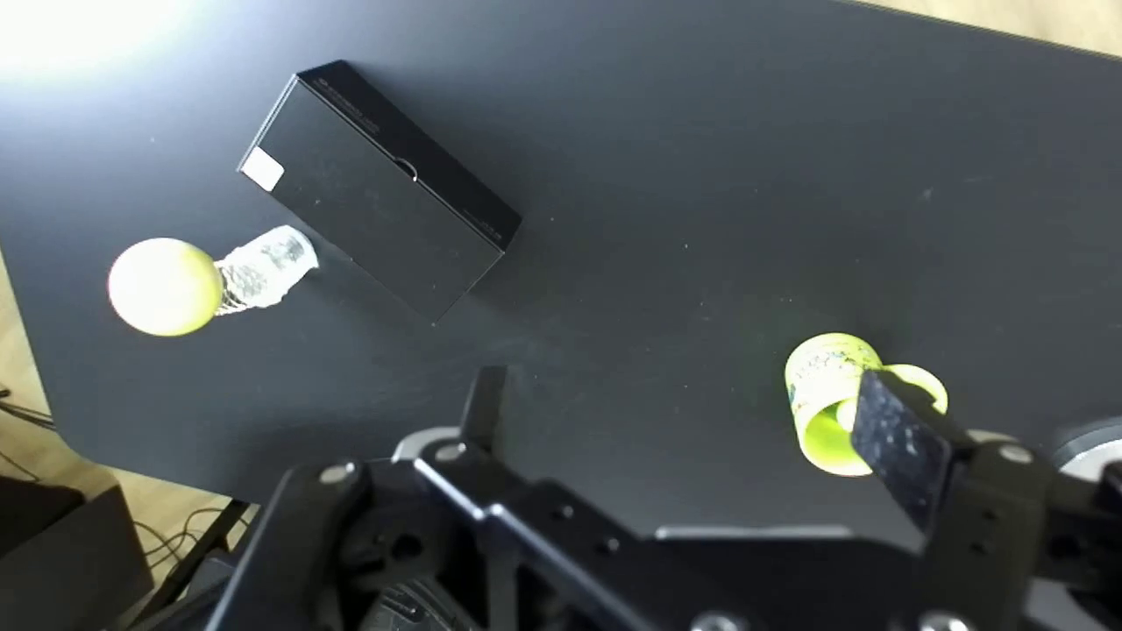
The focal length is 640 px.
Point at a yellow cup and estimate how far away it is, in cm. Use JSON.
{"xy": [831, 358], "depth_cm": 55.4}
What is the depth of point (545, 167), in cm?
55.1
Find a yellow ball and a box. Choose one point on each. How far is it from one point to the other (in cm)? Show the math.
Yellow ball: pixel (165, 281), depth ~ 46.6 cm
Box: pixel (344, 160), depth ~ 49.3 cm
Gap across the image ~ 15.3 cm
Depth gap = 49.3 - 46.6 = 2.7 cm
Total distance = sqrt(gap across the image**2 + depth gap**2) = sqrt(15.3**2 + 2.7**2) = 15.5 cm
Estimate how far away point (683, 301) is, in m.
0.60
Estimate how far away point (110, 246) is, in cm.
66.3
